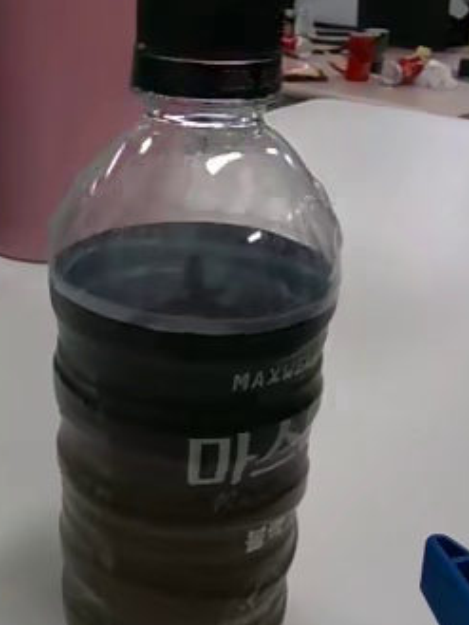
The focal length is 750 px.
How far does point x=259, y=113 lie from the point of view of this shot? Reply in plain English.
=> I'd estimate 6.2 inches.
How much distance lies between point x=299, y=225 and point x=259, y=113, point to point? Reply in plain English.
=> It comes to 1.0 inches.
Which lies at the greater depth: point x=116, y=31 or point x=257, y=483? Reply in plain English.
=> That would be point x=116, y=31.
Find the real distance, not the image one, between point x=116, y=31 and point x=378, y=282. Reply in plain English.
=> That's roughly 8.6 inches.
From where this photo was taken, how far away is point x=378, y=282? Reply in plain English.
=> 19.0 inches.
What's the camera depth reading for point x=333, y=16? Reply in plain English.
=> I'd say 254.3 inches.
